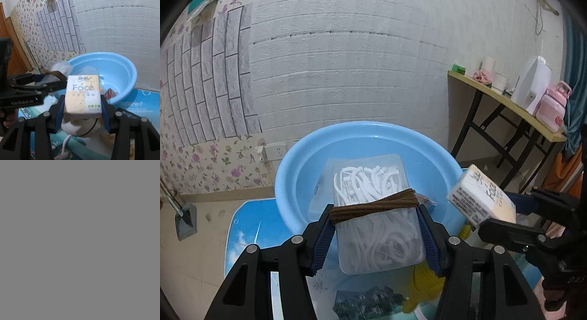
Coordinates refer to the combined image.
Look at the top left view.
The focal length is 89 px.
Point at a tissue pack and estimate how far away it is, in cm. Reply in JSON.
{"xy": [82, 93], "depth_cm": 11.3}
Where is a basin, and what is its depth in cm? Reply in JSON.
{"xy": [127, 68], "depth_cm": 25.6}
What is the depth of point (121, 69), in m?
0.288
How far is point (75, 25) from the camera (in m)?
0.741
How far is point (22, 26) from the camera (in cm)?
113.8
